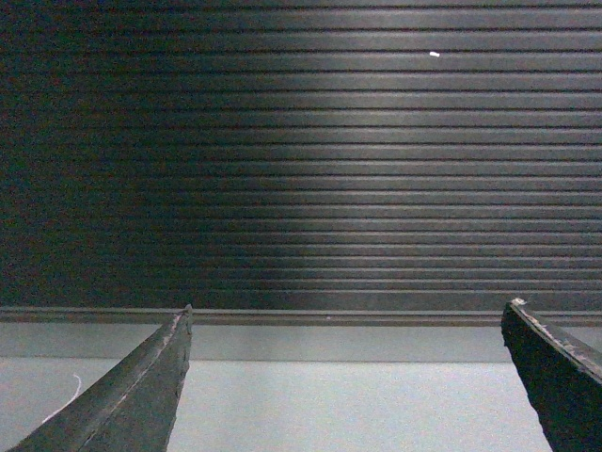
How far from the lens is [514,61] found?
467 millimetres

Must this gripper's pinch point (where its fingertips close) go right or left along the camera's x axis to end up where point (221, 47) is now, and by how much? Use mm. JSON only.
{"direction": "left", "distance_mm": 116}

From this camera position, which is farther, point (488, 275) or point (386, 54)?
point (488, 275)

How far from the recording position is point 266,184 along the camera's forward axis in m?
0.538

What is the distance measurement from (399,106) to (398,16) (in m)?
0.103

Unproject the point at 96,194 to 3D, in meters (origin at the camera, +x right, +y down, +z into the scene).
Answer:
(-0.307, -0.055, 0.547)

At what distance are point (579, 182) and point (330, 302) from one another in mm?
403

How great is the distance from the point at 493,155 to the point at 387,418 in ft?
1.445

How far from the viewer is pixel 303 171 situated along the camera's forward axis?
1.737 feet

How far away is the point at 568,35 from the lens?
45.5 centimetres

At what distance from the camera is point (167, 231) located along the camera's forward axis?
57.1 centimetres

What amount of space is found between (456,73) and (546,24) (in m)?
0.112

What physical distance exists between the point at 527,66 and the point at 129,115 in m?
0.511

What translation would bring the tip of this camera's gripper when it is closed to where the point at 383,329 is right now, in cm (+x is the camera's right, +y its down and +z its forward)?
(12.0, 14.5, 55.2)

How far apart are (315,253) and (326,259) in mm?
20

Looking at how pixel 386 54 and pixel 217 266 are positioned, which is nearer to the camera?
pixel 386 54

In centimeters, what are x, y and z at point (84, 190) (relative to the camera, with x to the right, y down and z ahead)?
(-32.4, -6.0, 54.5)

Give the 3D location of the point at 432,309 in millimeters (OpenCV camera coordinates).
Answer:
(204, 127, 624)

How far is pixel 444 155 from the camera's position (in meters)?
0.518

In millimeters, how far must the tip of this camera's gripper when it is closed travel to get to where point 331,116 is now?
432

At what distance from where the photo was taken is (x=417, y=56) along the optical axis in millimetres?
466

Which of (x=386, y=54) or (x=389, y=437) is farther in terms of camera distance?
(x=389, y=437)

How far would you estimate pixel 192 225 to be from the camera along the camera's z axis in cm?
56.8

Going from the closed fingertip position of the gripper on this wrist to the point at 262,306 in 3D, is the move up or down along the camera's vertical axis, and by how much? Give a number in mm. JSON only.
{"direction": "down", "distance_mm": 100}

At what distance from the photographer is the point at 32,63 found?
47.5cm
